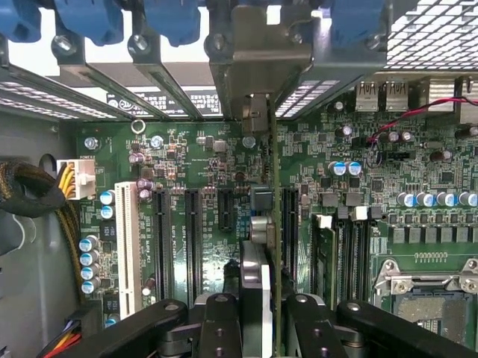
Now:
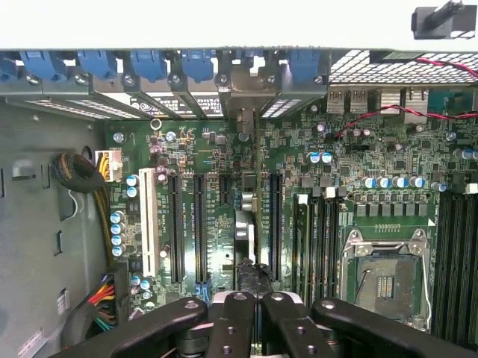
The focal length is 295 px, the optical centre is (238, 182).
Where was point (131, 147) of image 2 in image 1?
[107, 155]
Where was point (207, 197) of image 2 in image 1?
[202, 218]
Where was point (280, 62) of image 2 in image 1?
[311, 14]
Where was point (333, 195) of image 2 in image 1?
[364, 217]
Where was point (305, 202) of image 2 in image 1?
[328, 226]
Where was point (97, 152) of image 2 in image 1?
[59, 162]
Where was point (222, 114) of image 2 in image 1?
[221, 113]
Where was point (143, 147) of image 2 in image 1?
[121, 155]
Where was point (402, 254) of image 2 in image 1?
[450, 291]
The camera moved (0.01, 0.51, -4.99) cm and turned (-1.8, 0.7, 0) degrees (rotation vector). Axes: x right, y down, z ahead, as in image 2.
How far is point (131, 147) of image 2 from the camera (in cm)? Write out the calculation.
Match in image 1: (107, 155)
Lens distortion: small
Without the rotation = (107, 155) rotated by (1.8, -0.7, 0) degrees = (102, 145)
Shift in x = 102 - 131 = -29 px
Pixels from centre = 102 - 238 = -136 px
Depth = (focal length · move right - pixels from centre · move ahead) / shift = (295 · 0.01 - (-136) · (-4.99)) / (-29) = (2.95 - 678.64) / (-29) = -675.69 / (-29) = 23.3 cm
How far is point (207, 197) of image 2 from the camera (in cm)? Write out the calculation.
Match in image 1: (202, 218)
Lens distortion: small
Without the rotation = (202, 218) rotated by (1.8, -0.7, 0) degrees = (198, 209)
Shift in y = 209 - 197 = 12 px
Pixels from centre = 209 - 182 = 27 px
Depth = (focal length · move down - pixels from centre · move ahead) / shift = (295 · 0.51 - 27 · (-4.99)) / 12 = (150.45 - (-134.73)) / 12 = 285.18 / 12 = 23.8 cm
